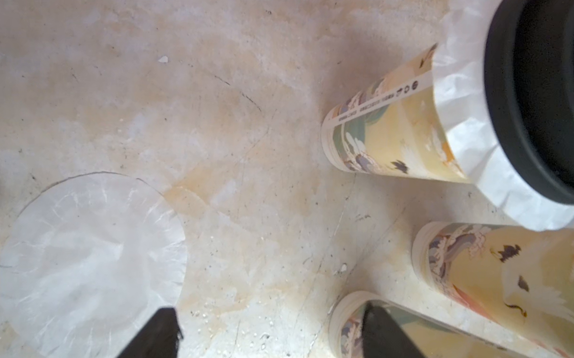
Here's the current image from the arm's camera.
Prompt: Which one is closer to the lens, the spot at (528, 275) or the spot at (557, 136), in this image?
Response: the spot at (557, 136)

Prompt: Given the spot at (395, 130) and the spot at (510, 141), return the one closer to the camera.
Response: the spot at (510, 141)

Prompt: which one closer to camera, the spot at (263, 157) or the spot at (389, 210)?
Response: the spot at (263, 157)

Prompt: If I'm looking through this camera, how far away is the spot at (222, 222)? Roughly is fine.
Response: 10 inches

